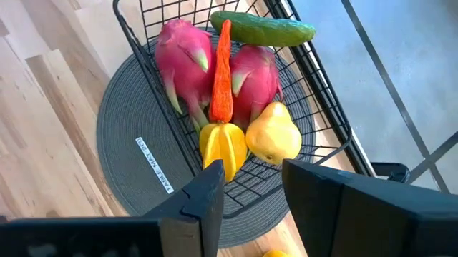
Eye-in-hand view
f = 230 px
<question>What's the approach distance from the fingertips to the carrot (mm)? No need to be exact.</question>
<answer>230 mm.</answer>
<question>Distance between end-effector fingertips and the cucumber (mm)? No need to be exact.</question>
<answer>281 mm.</answer>
<question>What's the lateral misalignment of the carrot relative to the jaws (mm)? No need to be exact.</question>
<answer>26 mm left.</answer>
<question>In its own camera frame, must the tool tip rise or drop to point straight at the carrot?</question>
<answer>Up.</answer>
